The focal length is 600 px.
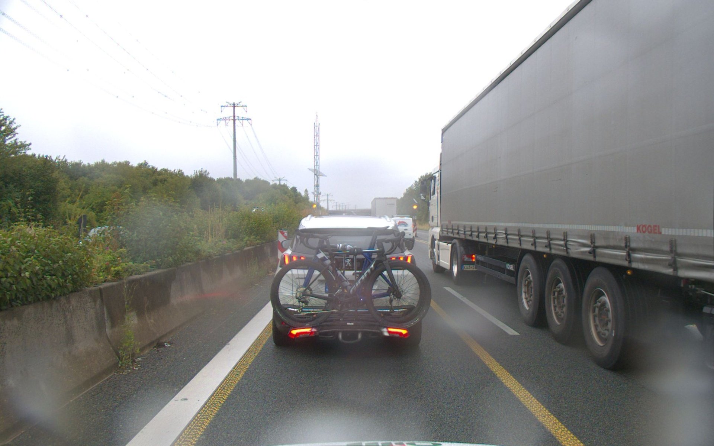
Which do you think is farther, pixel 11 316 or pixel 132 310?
pixel 132 310

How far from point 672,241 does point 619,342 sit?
5.47ft

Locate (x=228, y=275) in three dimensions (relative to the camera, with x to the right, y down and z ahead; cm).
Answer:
(-273, 109, 1222)

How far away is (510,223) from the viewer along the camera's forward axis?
9899mm

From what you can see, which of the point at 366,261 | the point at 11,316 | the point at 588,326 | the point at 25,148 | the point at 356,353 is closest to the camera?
the point at 11,316

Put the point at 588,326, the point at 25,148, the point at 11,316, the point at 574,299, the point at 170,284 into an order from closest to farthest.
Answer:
the point at 11,316
the point at 588,326
the point at 574,299
the point at 170,284
the point at 25,148

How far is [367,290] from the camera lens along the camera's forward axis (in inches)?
258

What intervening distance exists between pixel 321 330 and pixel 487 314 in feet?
15.2

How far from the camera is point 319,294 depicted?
21.8 feet

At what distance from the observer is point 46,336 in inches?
195

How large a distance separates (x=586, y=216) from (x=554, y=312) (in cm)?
193

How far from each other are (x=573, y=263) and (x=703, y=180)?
2.97 metres

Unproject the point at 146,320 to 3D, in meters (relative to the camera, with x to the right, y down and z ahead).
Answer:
(-2.61, 1.16, 7.22)

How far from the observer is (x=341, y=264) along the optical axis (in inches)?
262

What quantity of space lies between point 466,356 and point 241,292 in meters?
6.81

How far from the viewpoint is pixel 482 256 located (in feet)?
45.6

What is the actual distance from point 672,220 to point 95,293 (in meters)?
5.37

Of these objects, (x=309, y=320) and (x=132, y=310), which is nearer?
(x=309, y=320)

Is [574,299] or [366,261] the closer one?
[366,261]

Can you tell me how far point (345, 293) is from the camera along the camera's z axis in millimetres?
6512

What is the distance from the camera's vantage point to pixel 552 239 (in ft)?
26.3

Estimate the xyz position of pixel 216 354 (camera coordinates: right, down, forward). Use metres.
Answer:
(-1.71, 1.51, 7.03)

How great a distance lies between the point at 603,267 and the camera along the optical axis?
7.18 meters
